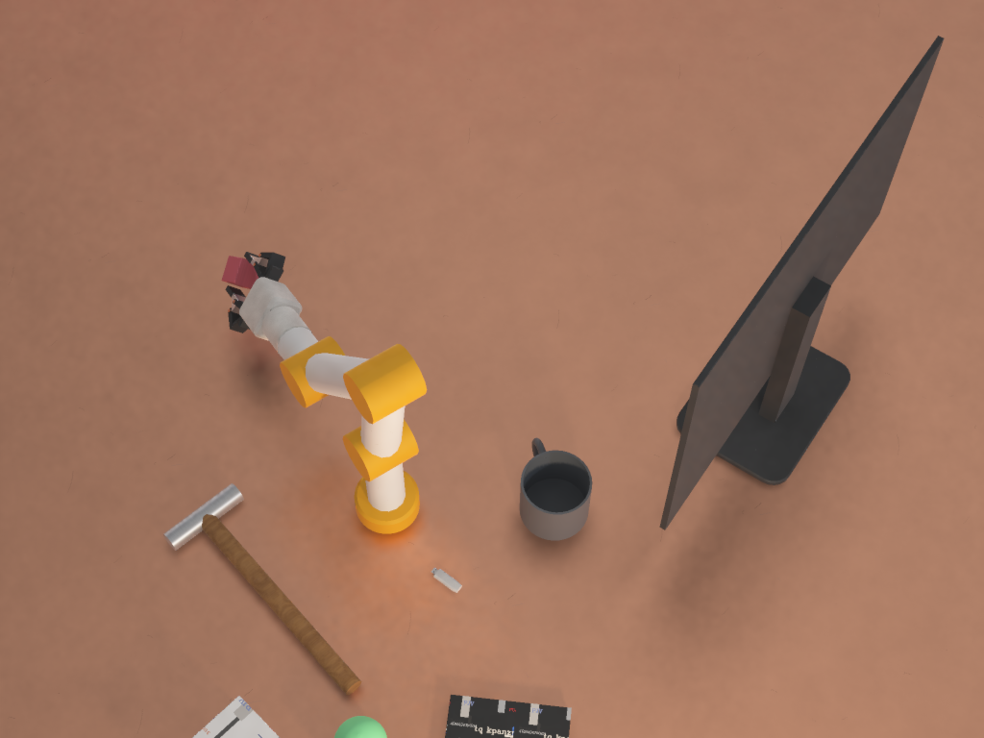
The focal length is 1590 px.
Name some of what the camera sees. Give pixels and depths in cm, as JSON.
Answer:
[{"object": "block", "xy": [239, 272], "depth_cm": 215.0}, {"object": "mug", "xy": [554, 493], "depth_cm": 210.6}]

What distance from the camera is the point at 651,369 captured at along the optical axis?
220.7 centimetres

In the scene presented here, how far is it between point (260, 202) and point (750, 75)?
2.564 feet

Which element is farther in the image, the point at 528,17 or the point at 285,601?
the point at 528,17

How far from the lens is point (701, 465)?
1.951 m

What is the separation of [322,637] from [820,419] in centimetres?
72.9

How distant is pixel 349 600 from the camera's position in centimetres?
203.3

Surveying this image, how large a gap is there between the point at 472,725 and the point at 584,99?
1006mm

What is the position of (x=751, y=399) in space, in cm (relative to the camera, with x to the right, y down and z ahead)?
(33.4, 3.9, 204.4)

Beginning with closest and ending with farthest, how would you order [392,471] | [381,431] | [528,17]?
1. [381,431]
2. [392,471]
3. [528,17]

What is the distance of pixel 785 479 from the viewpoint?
2.114m

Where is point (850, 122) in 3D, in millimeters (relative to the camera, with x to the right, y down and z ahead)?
(547, -376, 2428)

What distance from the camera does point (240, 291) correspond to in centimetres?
217.8

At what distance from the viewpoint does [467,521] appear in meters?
2.089

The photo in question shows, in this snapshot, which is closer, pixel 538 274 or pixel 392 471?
pixel 392 471

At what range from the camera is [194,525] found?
81.01 inches

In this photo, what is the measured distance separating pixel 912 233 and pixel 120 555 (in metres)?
1.210

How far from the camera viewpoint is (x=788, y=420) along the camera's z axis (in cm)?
215.6
